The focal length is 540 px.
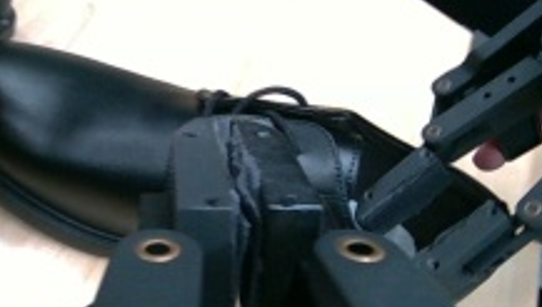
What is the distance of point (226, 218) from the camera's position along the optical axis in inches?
3.19

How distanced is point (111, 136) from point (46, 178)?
35mm

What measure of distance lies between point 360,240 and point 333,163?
0.452ft

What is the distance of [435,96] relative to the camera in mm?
249

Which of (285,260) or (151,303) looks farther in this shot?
(285,260)

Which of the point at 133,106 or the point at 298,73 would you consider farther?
the point at 298,73

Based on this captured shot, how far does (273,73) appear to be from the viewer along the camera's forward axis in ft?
1.287

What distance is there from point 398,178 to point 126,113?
0.390 feet

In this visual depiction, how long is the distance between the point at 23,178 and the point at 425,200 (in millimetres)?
173

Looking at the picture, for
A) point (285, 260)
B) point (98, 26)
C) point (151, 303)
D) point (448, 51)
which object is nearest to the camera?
point (151, 303)

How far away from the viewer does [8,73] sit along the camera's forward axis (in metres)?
0.232

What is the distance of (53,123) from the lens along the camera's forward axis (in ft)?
0.750

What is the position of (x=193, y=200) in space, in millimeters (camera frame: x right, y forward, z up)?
(-12, 82, -7)

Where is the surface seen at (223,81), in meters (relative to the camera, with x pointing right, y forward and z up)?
(-0.033, 0.365, 0.049)

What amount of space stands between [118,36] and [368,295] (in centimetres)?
31.0

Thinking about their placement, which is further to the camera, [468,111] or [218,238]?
[468,111]

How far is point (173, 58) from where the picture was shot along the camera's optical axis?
1.160 feet

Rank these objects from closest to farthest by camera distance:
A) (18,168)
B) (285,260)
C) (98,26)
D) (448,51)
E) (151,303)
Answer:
(151,303) < (285,260) < (18,168) < (98,26) < (448,51)

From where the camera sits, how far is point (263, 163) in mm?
94

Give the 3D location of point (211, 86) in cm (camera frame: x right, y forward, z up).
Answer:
(-4.0, 35.7, 4.4)

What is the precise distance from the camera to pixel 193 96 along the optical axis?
0.856 feet

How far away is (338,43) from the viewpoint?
0.446 metres

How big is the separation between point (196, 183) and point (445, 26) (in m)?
0.492
